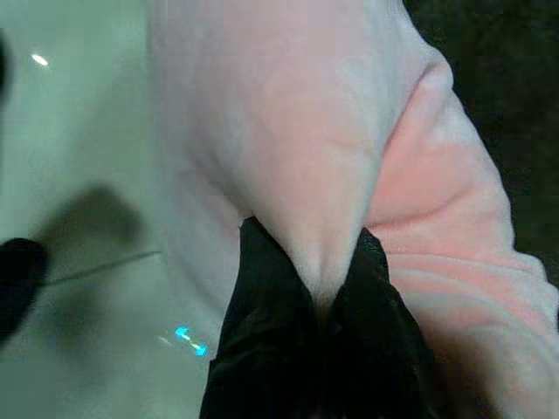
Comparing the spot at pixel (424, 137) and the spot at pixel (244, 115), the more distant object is the spot at pixel (424, 137).
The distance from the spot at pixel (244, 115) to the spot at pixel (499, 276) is 9.0cm.
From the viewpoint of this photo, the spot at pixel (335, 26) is 7.8cm away.
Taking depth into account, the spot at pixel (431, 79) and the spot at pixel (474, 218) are 5.0cm apart.
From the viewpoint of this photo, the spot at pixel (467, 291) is 10.0cm away.
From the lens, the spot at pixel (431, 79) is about 12.3cm away.
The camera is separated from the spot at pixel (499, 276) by 10.7cm.
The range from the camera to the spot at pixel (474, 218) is 11.8cm.
